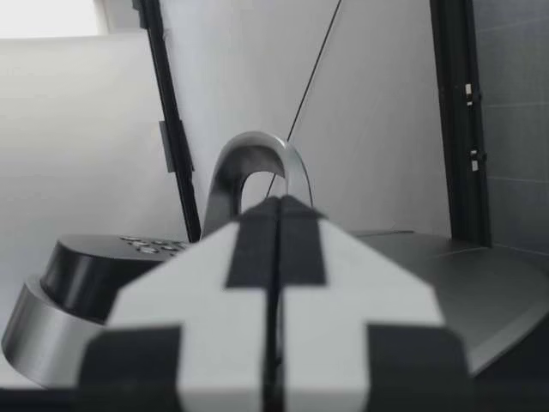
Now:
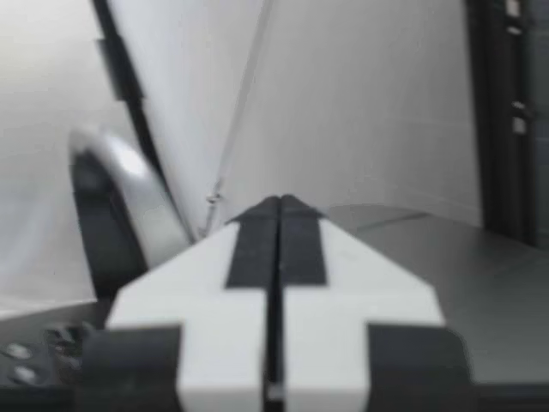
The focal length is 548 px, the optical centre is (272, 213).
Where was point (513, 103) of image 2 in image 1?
[471, 151]
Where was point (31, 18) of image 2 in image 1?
[110, 102]
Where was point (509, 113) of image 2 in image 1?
[469, 158]
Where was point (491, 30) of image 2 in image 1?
[454, 102]
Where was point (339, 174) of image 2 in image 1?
[352, 221]
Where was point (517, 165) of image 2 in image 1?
[475, 193]
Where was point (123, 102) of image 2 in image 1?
[174, 172]
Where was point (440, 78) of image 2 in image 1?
[426, 140]
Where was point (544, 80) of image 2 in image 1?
[491, 136]
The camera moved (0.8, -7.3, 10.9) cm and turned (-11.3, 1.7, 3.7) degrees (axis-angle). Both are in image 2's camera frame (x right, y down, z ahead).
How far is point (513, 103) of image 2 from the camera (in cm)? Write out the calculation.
Match in image 1: (471, 151)
Lens distortion: small
With the camera's turn undone = (471, 151) rotated by (11.3, -1.7, -3.7) degrees = (453, 26)
Parallax in y = 26 - 103 = -77 px
Pixels from centre = 26 - 213 = -187 px
Depth = (focal length * move down - pixels from centre * move ahead) / parallax = (548 * (-7.3) - (-187) * 10.9) / (-77) = (-4000.4 - (-2038.3)) / (-77) = -1962.1 / (-77) = 25.5 cm
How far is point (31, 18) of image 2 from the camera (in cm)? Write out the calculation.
Match in image 1: (110, 102)
Lens distortion: small
With the camera's turn undone = (110, 102) rotated by (11.3, -1.7, -3.7) degrees = (71, -6)
Parallax in x = 71 - 31 = 40 px
Pixels from centre = 71 - 272 = -201 px
Depth = (focal length * move right - pixels from centre * move ahead) / parallax = (548 * 0.8 - (-201) * 10.9) / 40 = (438.4 - (-2190.9)) / 40 = 2629.3 / 40 = 65.7 cm
